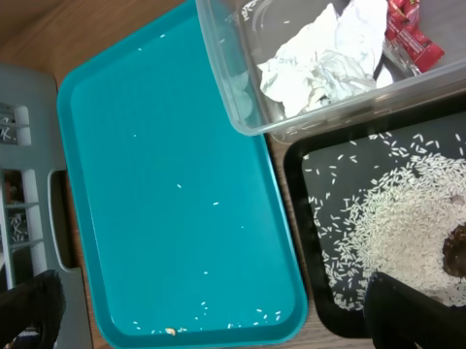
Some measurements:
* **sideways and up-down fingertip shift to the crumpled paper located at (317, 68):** 96 mm to the right, then 39 mm up
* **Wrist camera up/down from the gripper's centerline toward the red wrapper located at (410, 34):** up
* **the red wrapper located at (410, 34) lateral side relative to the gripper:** right
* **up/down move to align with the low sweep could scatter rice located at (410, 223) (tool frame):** 89 mm down
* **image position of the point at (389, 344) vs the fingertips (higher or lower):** lower
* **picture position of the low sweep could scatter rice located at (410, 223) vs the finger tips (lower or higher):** higher
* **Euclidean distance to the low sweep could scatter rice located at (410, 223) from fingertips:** 261 mm
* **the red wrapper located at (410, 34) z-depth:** 260 mm
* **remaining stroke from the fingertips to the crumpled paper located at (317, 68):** 233 mm
